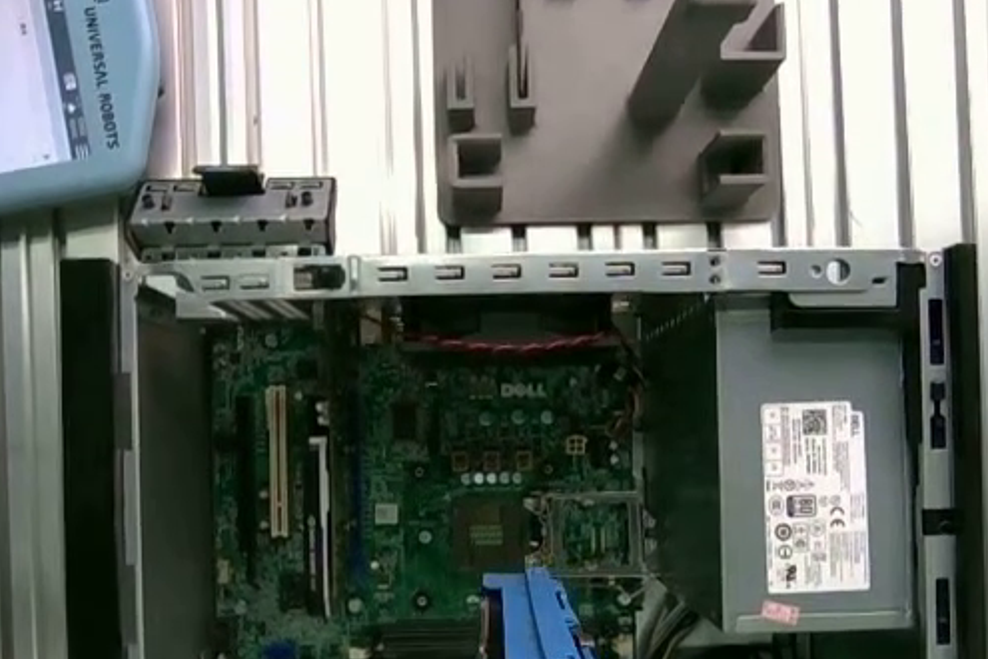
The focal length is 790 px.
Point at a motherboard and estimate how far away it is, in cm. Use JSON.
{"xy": [394, 468], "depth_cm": 45.9}
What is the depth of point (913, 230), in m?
0.481
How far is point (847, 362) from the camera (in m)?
0.322
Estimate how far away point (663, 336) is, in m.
0.412
